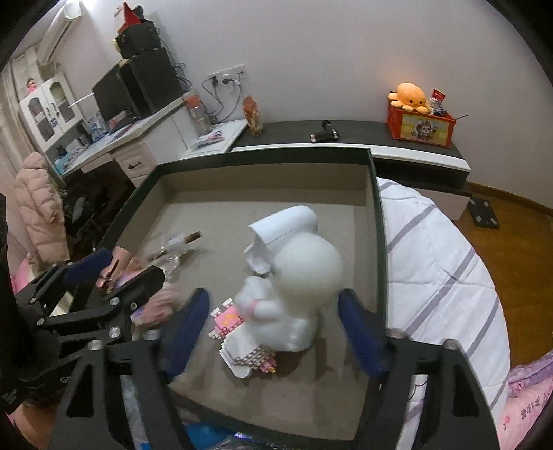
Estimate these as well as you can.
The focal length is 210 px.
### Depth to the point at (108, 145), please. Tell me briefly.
About 82.0 centimetres.

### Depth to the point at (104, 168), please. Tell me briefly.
About 160.0 centimetres.

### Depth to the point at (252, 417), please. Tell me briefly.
About 11.4 centimetres.

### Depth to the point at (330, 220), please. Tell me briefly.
About 20.6 centimetres.

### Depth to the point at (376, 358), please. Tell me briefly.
About 6.3 centimetres.

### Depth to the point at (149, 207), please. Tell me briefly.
About 25.9 centimetres.

